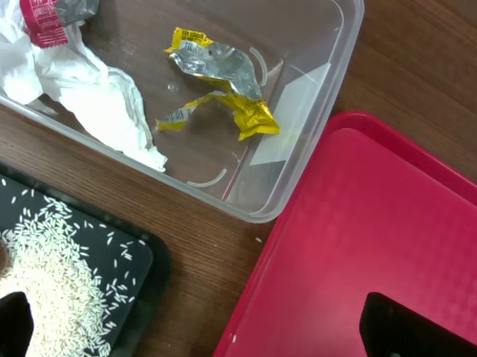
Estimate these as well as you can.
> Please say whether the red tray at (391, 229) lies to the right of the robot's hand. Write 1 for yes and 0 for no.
1
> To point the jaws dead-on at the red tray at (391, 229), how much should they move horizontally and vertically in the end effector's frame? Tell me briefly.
Shift 196 millimetres right and 115 millimetres down.
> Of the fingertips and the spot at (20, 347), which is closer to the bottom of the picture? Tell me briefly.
The spot at (20, 347) is nearer the bottom of the picture than the fingertips.
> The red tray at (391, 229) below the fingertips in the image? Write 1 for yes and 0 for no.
0.
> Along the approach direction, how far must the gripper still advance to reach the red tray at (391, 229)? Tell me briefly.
Something like 222 millimetres.
